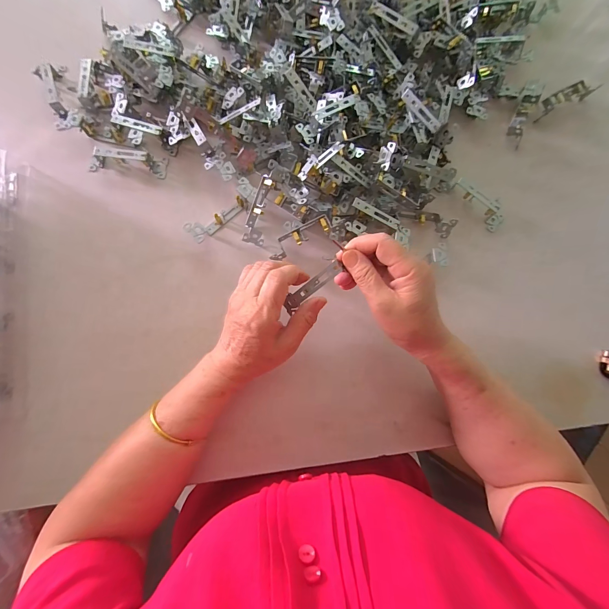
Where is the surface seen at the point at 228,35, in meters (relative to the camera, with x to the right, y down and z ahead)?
(-0.117, -0.415, 0.453)

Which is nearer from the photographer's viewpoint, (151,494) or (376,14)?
(151,494)

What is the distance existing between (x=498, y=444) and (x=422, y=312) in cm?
17.7

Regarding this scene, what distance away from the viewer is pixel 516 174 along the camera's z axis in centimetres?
44.2

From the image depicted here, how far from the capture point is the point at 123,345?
0.375 m

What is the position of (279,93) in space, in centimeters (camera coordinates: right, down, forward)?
(-3.6, -30.7, 42.7)

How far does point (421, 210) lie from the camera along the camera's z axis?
16.55 inches

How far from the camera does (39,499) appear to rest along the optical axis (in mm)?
331

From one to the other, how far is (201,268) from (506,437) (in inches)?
16.07

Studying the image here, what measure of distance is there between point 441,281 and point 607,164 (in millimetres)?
350

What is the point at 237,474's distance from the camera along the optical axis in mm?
343

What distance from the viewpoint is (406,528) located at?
22.0 centimetres

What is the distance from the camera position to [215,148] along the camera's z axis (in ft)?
1.387

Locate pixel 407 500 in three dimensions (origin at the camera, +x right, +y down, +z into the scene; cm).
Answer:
(8.6, 16.4, 24.5)

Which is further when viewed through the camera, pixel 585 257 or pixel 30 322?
pixel 585 257

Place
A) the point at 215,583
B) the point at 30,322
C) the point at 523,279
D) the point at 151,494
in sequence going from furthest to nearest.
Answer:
1. the point at 523,279
2. the point at 30,322
3. the point at 151,494
4. the point at 215,583

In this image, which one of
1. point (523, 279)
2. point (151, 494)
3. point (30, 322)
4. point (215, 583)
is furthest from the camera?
point (523, 279)

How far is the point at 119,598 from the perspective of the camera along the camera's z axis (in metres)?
0.230

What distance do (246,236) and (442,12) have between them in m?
0.451

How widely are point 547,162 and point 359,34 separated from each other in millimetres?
344

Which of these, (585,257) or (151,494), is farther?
(585,257)

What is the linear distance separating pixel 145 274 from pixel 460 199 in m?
0.457

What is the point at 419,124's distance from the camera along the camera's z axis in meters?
0.401
